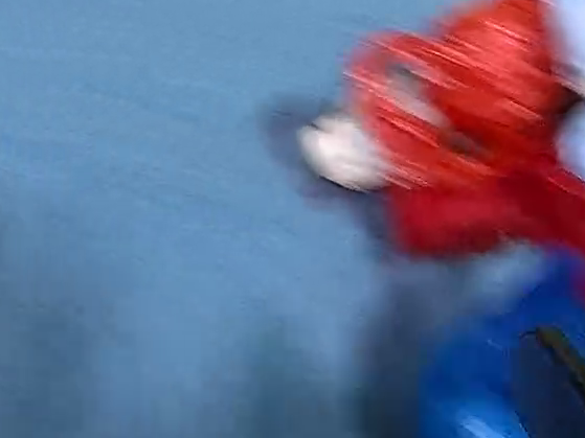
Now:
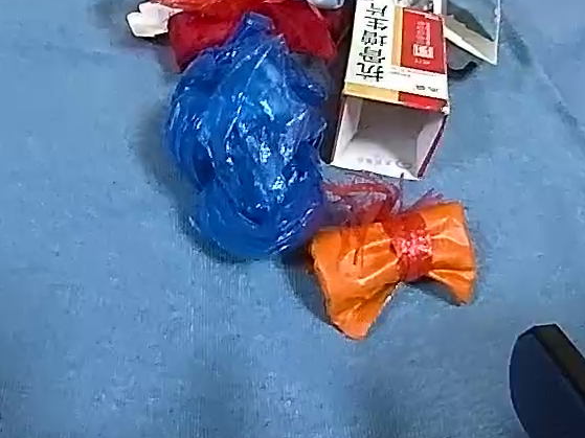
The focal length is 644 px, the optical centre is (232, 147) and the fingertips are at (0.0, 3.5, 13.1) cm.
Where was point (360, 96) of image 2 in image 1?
out of view
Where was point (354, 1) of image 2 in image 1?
out of view
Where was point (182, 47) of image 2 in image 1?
[412, 228]
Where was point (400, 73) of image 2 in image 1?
out of view
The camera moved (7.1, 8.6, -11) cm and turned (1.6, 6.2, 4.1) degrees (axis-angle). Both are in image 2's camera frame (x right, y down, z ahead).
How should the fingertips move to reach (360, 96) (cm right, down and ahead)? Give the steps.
In image 1: out of view, so can't triangulate
Depth ≈ 27.3 cm
Right of the camera = (x - centre x) · depth / focal length = (360 - 232) · 27.3 / 644 = 5.4 cm
Down from the camera = (y - centre y) · depth / focal length = (96 - 147) · 27.3 / 644 = -2.2 cm
From the fingertips = (right, down, depth) - fingertips = (5.4, -2.2, 27.3) - (0.0, 3.5, 13.1) = (5.4, -5.7, 14.2) cm
Would the fingertips close on that exact spot? no
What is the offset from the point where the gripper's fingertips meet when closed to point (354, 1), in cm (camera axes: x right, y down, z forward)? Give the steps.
In image 1: out of view, so can't triangulate
Depth ≈ 34.0 cm
Right of the camera ≈ 6.6 cm
Down from the camera ≈ -7.9 cm
From the fingertips = (right, down, depth) - fingertips = (6.6, -7.9, 34.0) - (0.0, 3.5, 13.1) = (6.6, -11.4, 20.9) cm
Would the fingertips close on that exact spot? no
